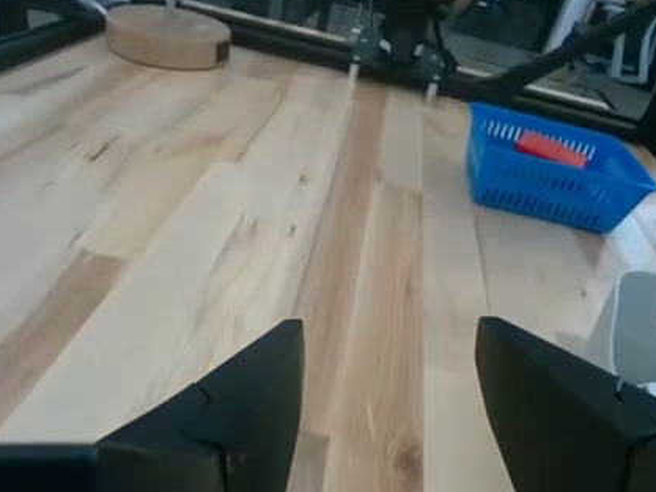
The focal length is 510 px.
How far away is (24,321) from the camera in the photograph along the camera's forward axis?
0.26 meters

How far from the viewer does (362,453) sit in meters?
0.23

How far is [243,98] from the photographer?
0.55 m

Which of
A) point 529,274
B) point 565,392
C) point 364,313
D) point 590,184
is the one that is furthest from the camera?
point 590,184

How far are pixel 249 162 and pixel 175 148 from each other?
62mm

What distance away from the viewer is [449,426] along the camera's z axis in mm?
251

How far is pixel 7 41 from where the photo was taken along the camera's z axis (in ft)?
1.70

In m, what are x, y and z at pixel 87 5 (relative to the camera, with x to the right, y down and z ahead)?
(-0.283, -0.284, 0.613)

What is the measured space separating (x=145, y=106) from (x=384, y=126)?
245 millimetres

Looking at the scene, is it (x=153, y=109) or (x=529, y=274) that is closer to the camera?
(x=529, y=274)

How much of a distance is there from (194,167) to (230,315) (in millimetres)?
169

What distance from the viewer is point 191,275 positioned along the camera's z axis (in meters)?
0.31

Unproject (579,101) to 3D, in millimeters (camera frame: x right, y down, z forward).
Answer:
(372, -214, 736)

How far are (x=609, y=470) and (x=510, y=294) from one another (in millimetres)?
304

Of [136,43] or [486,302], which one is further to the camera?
[136,43]

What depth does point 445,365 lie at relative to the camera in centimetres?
28.6

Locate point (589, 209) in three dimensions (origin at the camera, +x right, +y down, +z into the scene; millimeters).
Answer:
(229, -32, 436)

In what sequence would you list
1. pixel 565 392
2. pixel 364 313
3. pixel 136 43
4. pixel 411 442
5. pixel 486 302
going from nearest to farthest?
1. pixel 565 392
2. pixel 411 442
3. pixel 364 313
4. pixel 486 302
5. pixel 136 43

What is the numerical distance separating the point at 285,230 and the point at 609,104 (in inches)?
24.85

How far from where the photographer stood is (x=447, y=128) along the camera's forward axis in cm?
59.5

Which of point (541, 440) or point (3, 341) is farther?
point (3, 341)

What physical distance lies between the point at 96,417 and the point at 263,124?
1.123 feet

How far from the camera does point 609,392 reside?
68 mm
